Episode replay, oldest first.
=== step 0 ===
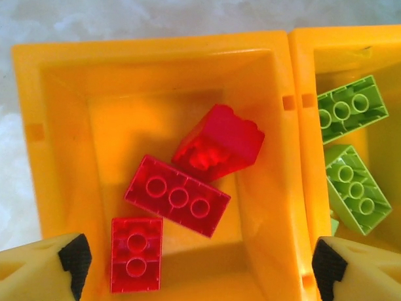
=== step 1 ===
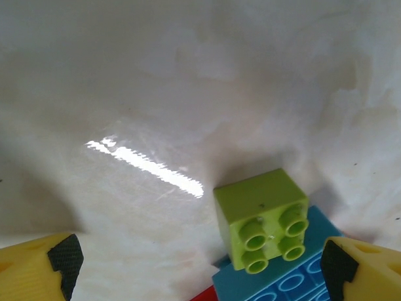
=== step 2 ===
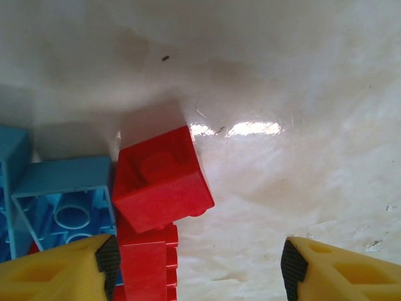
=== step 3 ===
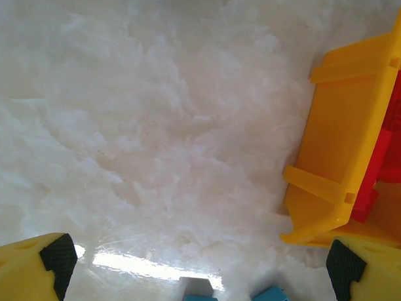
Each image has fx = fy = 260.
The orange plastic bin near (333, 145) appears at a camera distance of 7.6 inches.
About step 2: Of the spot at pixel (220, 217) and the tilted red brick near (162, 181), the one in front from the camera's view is the tilted red brick near (162, 181).
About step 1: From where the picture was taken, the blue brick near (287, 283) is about 4.8 inches away.
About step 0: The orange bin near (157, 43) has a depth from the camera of 4.4 inches.
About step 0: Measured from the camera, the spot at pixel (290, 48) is 4.9 inches away.
